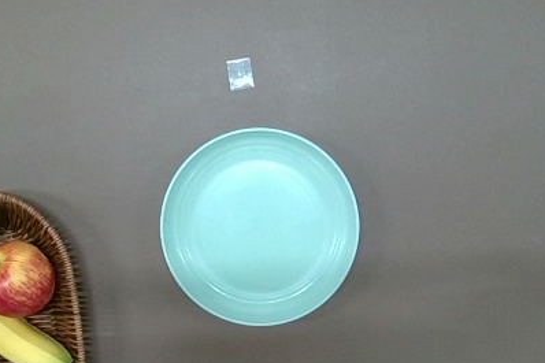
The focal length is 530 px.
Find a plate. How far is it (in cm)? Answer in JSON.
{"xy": [259, 213], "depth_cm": 54.4}
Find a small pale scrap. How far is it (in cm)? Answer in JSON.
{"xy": [241, 78], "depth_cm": 53.5}
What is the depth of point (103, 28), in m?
0.54
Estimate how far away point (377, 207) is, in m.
0.54
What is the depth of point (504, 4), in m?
0.51
